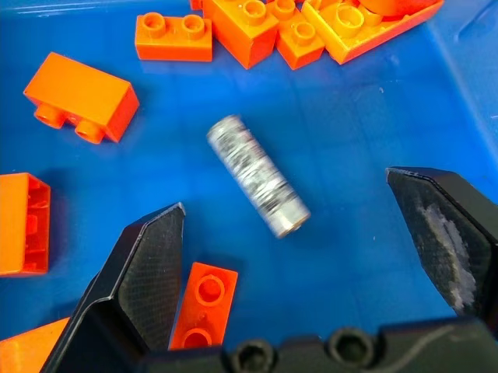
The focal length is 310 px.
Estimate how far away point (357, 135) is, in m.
0.139
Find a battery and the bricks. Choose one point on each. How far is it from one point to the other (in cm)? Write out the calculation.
Battery: pixel (257, 176), depth ~ 11.5 cm
Bricks: pixel (82, 96), depth ~ 11.2 cm
Difference in the image plane ~ 7.1 cm
Depth difference = 11.5 - 11.2 = 0.3 cm
Distance = sqrt(difference in the image plane**2 + depth difference**2) = sqrt(7.1**2 + 0.3**2) = 7.1 cm
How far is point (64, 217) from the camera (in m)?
0.115
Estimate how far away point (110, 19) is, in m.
0.141
